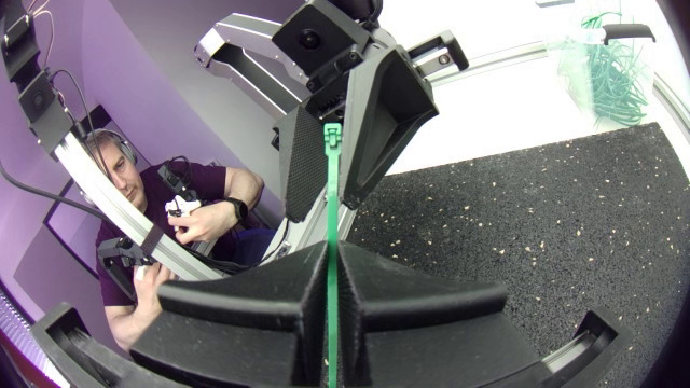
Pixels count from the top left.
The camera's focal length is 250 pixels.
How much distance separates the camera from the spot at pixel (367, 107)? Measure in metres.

approximately 0.111 m

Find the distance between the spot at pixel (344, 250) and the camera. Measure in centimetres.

approximately 8.7 cm

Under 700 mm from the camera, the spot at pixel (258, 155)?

no

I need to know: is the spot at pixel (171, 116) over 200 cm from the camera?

no

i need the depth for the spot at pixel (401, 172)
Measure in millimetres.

approximately 429 mm

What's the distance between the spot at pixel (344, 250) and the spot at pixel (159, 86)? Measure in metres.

approximately 1.485 m

